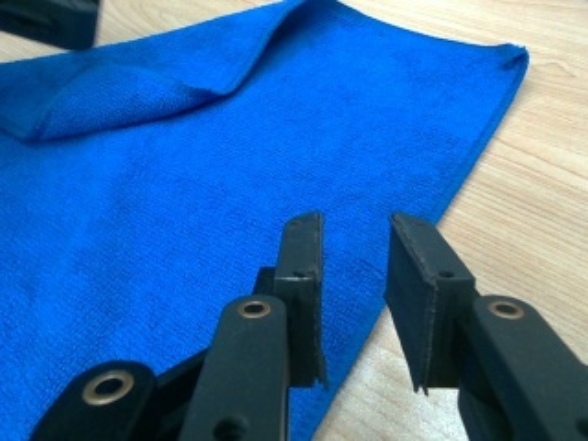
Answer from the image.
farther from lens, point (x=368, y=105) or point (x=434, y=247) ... point (x=368, y=105)
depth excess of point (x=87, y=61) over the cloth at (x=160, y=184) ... 5.1 cm
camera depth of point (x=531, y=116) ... 18.4 cm
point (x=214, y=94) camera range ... 21.8 cm
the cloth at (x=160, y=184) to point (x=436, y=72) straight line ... 15.2 cm
